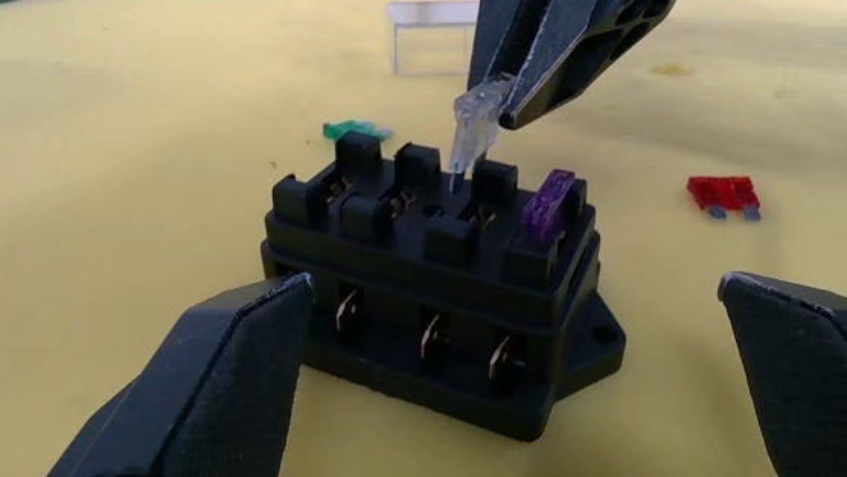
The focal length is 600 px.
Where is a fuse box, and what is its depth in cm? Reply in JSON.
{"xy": [431, 291], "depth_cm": 12.0}
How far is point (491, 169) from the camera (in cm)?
12.9
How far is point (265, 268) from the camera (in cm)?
13.4
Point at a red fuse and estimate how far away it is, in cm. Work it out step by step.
Position in the image: (725, 195)
Edges: (693, 198), (757, 198)
Apparent size = 757 - 693 = 64 px
Actual size: about 2.1 cm
Distance = focal length * actual size / apparent size = 600 * 2.1 / 64 = 19.7 cm
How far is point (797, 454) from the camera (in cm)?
7.9
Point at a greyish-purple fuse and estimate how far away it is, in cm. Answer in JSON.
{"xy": [550, 204], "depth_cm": 11.5}
